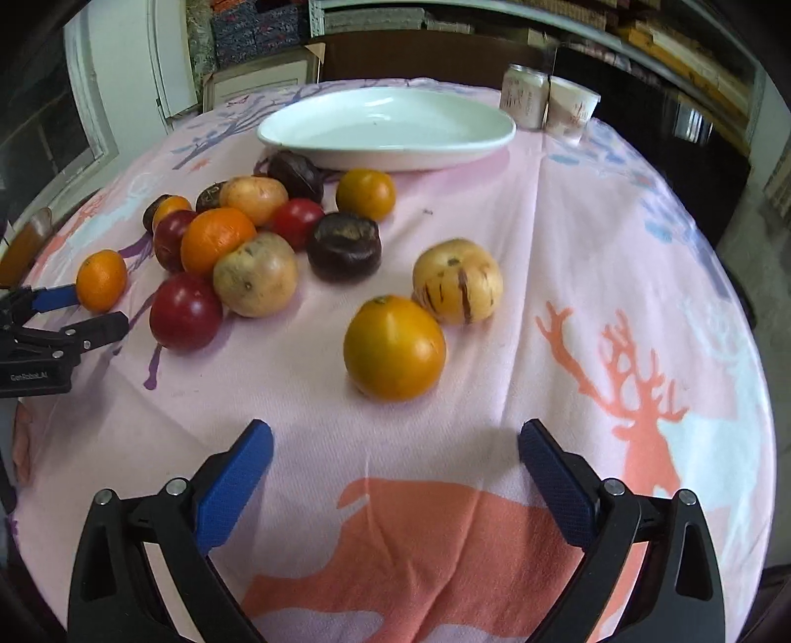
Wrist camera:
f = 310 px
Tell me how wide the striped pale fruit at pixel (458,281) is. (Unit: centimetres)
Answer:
about 3.9 cm
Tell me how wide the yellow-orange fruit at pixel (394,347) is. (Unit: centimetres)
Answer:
about 3.7 cm
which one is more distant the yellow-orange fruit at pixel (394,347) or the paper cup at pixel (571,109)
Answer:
the paper cup
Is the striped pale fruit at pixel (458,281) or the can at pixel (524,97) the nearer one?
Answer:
the striped pale fruit
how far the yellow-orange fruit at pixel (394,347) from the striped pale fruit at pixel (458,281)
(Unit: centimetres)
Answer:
about 4.0 cm
